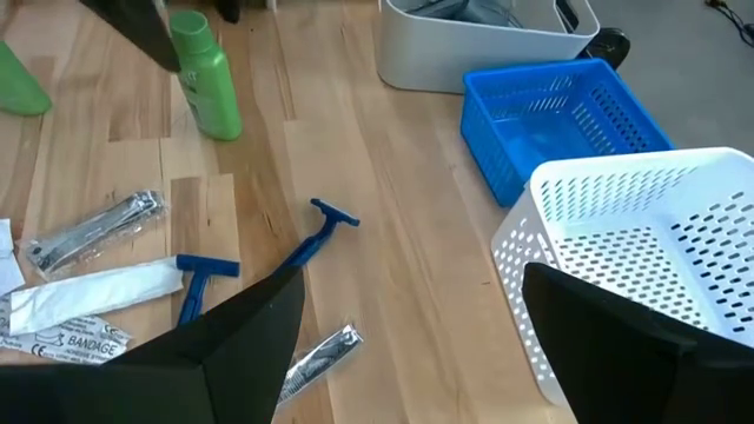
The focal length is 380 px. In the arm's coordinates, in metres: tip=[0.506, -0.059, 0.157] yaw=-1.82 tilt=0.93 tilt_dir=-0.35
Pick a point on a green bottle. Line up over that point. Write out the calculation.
Green bottle: pixel (205, 78)
Spot straight below the gripper: (368, 375)
Gap right in the picture ≈ -0.120 m
Gap up in the picture ≈ 0.164 m
Picture right, in the arm's axes = (cos(yaw), sin(yaw)) = (cos(-1.82), sin(-1.82)) = (-0.247, -0.969)
Picture up, in the arm's axes = (-sin(yaw), cos(yaw)) = (0.969, -0.247)
Move = gap right * picture right + gap up * picture up = -0.120 * (-0.247, -0.969) + 0.164 * (0.969, -0.247) = (0.189, 0.076) m
New position = tip + move = (0.506, -0.059) + (0.189, 0.076) = (0.695, 0.017) m
Distance to move = sqrt(0.189^2 + 0.076^2) = 0.204 m
Already lined up (within 0.02 m)? 0.204 >= 0.02, so no
